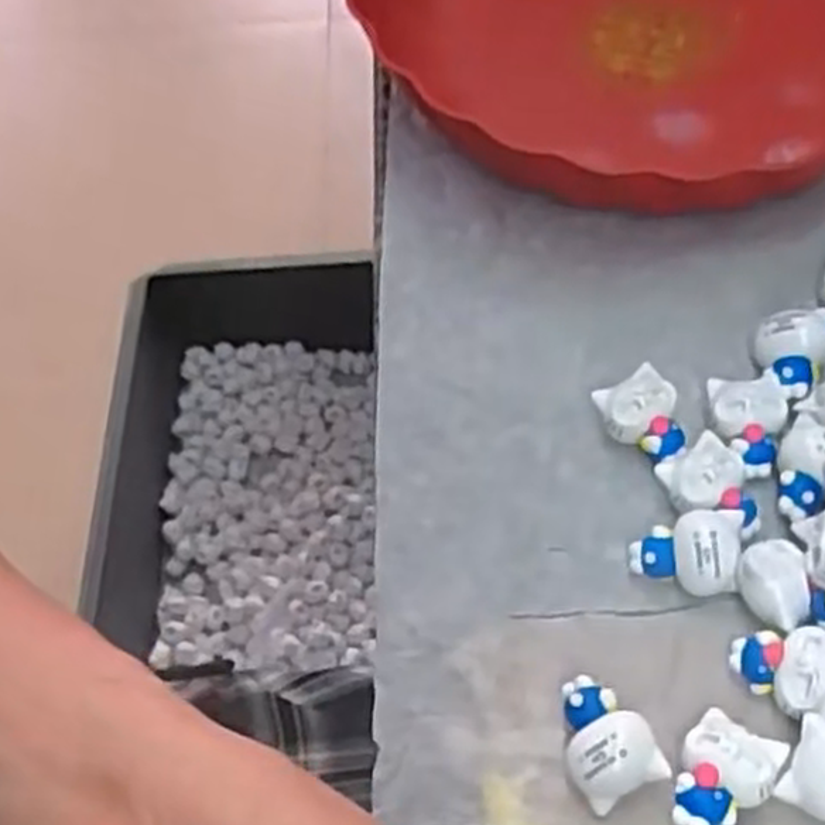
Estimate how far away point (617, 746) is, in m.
0.295
